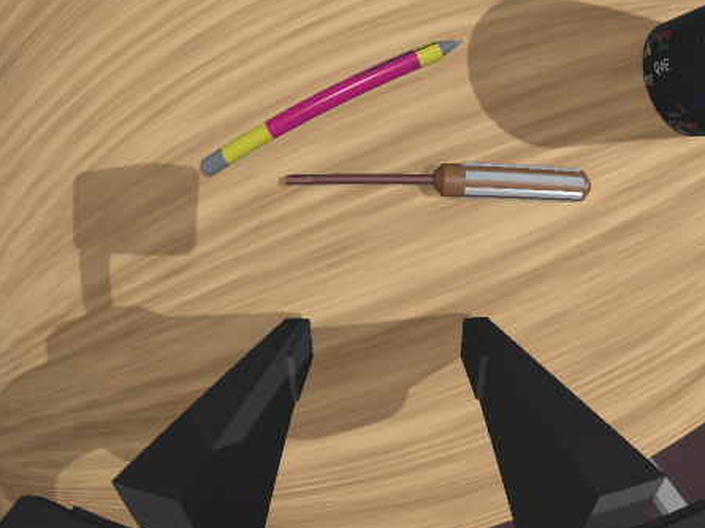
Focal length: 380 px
(1) Would you say the screwdriver is less than 0.1 meters from the gripper's fingertips?
Solution: yes
(2) Would you say the spot at column 331, row 0 is less than 0.1 meters from the gripper's fingertips?
Solution: no
(3) Would you say the spot at column 19, row 54 is less than 0.1 meters from the gripper's fingertips?
Solution: no
(4) Would you say the pen is less than 0.07 meters from the gripper's fingertips?
Solution: no
(5) Would you say the spot at column 7, row 283 is less than 0.6 meters from the gripper's fingertips?
Solution: yes
